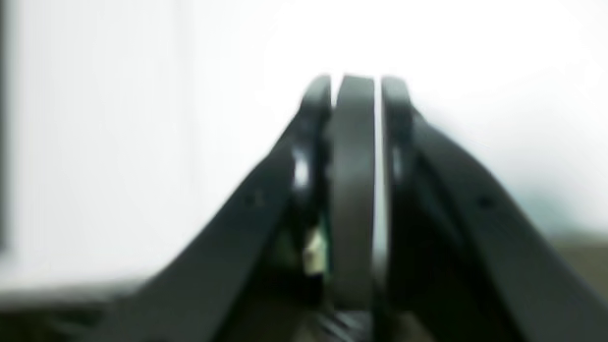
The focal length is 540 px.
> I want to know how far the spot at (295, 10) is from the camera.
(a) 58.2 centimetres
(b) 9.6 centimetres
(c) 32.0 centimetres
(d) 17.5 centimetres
d
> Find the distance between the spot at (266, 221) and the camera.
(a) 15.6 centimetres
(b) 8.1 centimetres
b
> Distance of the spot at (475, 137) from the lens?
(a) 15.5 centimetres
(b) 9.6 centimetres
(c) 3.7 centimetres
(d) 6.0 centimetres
a
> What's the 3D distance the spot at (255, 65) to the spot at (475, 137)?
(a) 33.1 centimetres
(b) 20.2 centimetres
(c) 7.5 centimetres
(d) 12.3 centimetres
c
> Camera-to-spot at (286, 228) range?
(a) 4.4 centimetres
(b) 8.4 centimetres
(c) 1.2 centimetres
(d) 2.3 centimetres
b
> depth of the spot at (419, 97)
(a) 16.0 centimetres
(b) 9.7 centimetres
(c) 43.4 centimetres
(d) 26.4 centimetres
a
